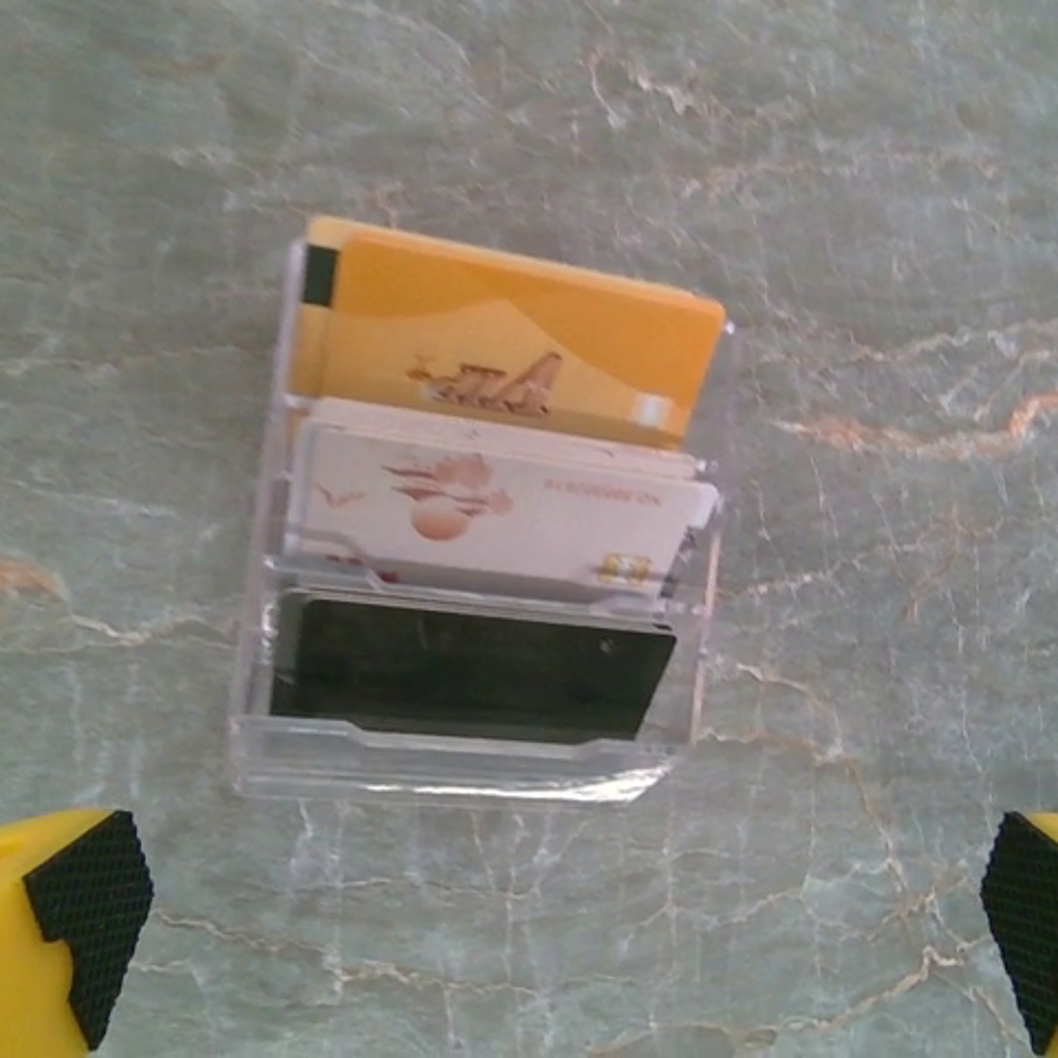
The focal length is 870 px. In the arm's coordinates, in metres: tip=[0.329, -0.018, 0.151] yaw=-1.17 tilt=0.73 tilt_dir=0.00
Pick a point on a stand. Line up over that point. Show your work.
Stand: pixel (452, 770)
Where the gripper would land: (396, 775)
Gap right in the picture ≈ 0.014 m
Gap up in the picture ≈ 0.000 m
Picture right, in the arm's axes = (cos(yaw), sin(yaw)) = (cos(-1.17), sin(-1.17)) = (0.390, -0.921)
Picture up, in the arm's axes = (-sin(yaw), cos(yaw)) = (0.921, 0.390)
Move = gap right × picture right + gap up × picture up = 0.014 × (0.390, -0.921) + 0.000 × (0.921, 0.390) = (0.005, -0.013) m
Goal = tip + move = (0.329, -0.018) + (0.005, -0.013) = (0.334, -0.031) m
Distance to move = √(0.005² + (-0.013)²) = 0.014 m
Already lined up (within 0.02 m)? 0.014 < 0.02, so yes
